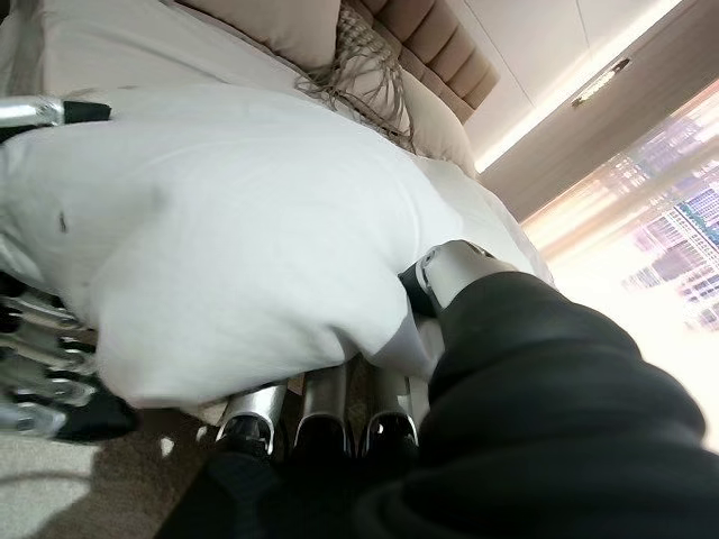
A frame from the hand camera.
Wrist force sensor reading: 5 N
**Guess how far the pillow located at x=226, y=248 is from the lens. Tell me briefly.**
That's 9.3 cm.

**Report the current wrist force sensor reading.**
The wrist force sensor reads 5 N.

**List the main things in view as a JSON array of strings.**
["robot fingers", "white fabric", "bed", "pillows", "fringed cushion", "padded headboard", "window", "buildings", "floor"]

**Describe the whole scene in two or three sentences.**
A robot's hands, with metal and black fingers, are holding a white piece of fabric beside a bed. Cushions rest against a padded headboard, and a bright window beyond shows tall city buildings. The view is tilted, with a carpeted floor in the lower left corner.

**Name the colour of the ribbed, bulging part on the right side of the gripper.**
The ribbed part is black.

